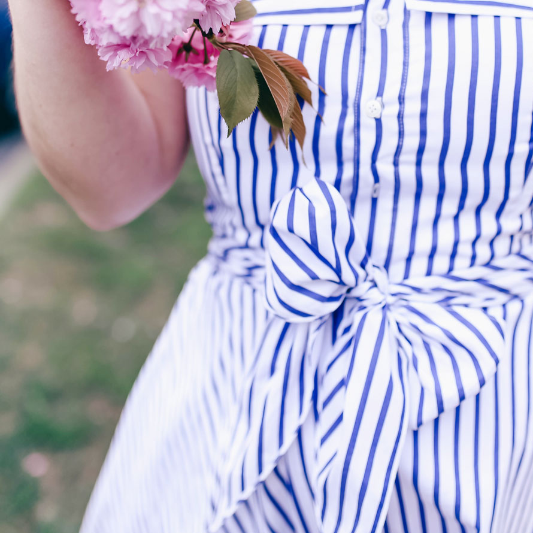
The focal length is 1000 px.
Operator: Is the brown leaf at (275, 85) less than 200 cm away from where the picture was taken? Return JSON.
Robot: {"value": true}
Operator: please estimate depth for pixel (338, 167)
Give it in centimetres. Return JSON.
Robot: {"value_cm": 87.2}
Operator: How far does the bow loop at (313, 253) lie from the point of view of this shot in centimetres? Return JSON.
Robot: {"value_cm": 82.4}
